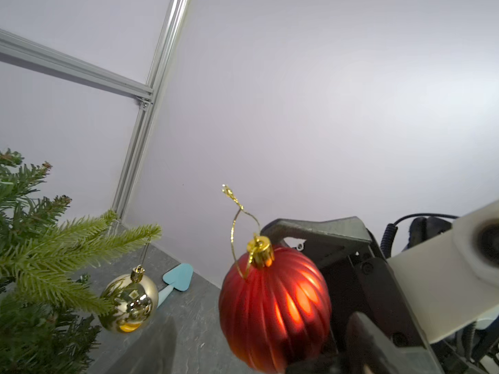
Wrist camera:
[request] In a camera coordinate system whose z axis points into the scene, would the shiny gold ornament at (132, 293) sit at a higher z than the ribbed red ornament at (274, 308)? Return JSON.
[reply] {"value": "yes"}
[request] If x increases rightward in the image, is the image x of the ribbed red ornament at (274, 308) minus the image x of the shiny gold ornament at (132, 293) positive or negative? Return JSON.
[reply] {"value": "positive"}
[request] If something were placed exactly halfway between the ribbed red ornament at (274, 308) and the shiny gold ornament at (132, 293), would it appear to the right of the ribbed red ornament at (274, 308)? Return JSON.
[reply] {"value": "no"}
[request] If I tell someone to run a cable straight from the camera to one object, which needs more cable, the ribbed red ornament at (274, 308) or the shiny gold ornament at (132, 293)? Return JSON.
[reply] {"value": "the shiny gold ornament"}
